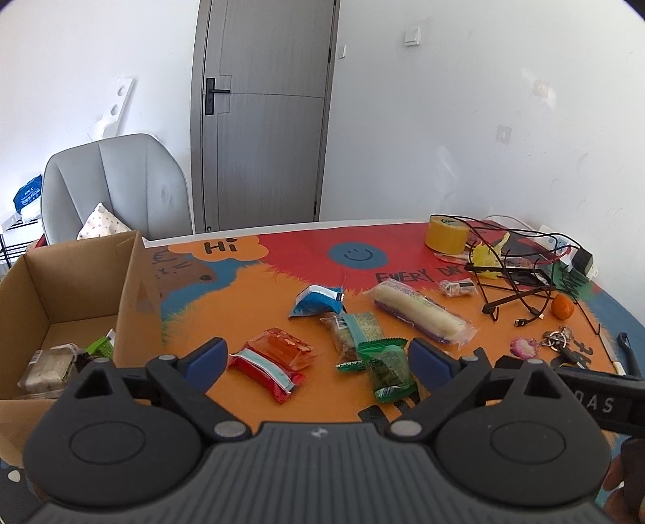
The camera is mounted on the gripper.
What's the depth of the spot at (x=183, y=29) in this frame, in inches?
46.3 inches.
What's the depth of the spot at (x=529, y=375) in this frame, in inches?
2.9 inches.
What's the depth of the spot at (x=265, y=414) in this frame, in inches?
8.8 inches.
